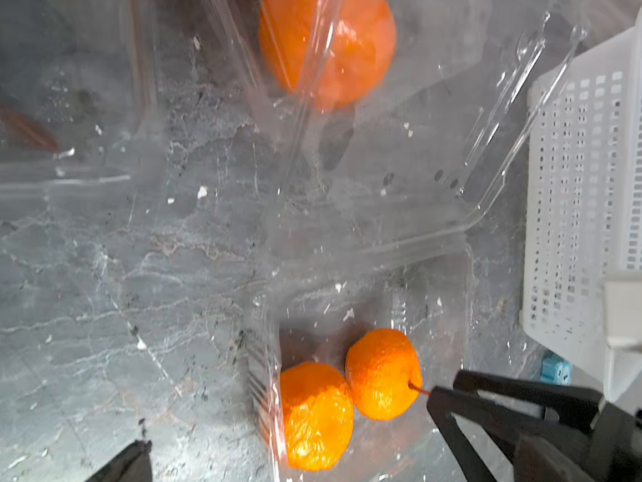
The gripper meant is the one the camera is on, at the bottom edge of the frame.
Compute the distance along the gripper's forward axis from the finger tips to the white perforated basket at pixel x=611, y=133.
27.9 centimetres
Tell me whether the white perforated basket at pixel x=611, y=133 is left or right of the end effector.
right
